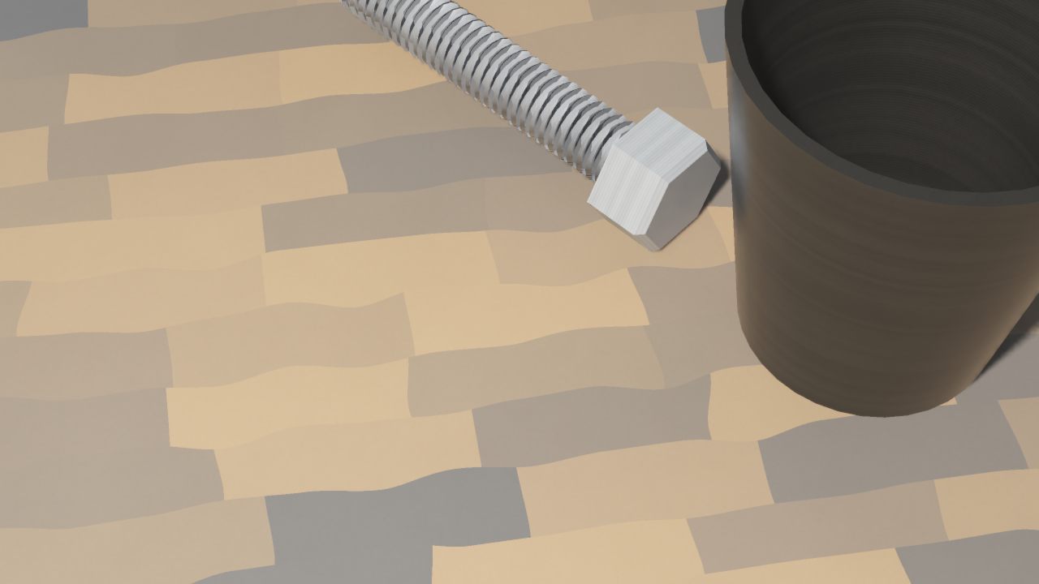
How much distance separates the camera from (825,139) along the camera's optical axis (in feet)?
1.190

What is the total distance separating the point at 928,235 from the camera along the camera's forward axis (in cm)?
28.9

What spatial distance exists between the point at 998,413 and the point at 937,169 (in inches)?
2.08

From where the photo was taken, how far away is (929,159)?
0.365m

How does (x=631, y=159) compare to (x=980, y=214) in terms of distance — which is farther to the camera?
(x=631, y=159)

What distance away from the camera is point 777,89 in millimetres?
342

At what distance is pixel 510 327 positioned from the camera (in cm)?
36.3

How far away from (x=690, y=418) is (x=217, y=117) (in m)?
0.131

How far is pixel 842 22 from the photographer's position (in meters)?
0.341

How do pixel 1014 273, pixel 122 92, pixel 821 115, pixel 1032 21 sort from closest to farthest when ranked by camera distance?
pixel 1014 273, pixel 1032 21, pixel 821 115, pixel 122 92

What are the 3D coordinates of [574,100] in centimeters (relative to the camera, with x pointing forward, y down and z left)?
(37.8, -4.2, -1.2)

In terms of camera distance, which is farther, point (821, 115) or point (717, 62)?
point (717, 62)

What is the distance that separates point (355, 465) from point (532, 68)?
0.322ft

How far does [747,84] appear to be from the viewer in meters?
0.295

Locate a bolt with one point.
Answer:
[579, 130]

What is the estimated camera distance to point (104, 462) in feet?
1.122

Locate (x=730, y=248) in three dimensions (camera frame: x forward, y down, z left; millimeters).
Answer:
(377, -9, -46)
